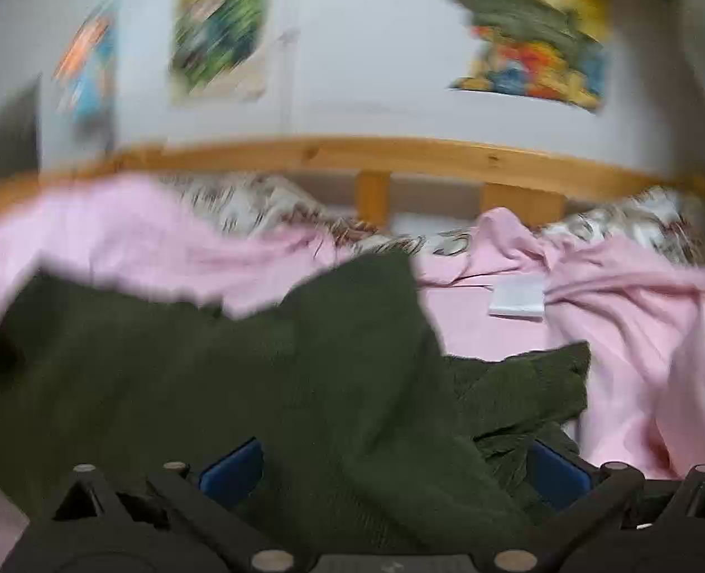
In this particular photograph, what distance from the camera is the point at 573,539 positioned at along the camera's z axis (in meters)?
0.053

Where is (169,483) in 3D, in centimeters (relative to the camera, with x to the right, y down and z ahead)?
(-4.1, 4.1, 7.7)

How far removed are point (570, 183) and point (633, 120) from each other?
0.168m

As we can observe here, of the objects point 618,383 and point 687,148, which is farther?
point 687,148

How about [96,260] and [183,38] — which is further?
[183,38]

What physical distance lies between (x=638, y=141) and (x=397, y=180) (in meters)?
0.387

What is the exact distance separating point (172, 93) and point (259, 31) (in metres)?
0.249

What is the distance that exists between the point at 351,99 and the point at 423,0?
0.706 feet

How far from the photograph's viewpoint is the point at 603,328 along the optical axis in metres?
0.287

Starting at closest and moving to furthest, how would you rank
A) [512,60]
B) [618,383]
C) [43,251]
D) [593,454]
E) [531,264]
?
[593,454], [618,383], [531,264], [43,251], [512,60]

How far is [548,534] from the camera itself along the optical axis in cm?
5.5

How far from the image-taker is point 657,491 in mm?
66

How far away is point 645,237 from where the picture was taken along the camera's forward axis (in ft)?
1.149

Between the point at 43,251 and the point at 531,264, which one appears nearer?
the point at 531,264

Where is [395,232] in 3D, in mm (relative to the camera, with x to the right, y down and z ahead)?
(67, -87, 655)

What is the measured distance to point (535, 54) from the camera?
1.707 feet

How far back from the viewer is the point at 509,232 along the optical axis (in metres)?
0.399

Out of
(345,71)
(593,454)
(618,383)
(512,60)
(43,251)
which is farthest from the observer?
(345,71)

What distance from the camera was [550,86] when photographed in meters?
0.529

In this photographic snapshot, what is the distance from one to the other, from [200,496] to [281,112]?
748mm

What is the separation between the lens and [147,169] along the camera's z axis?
2.528 feet

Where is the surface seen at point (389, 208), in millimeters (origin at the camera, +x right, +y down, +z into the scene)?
(57, -124, 650)

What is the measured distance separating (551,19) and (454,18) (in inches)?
5.99
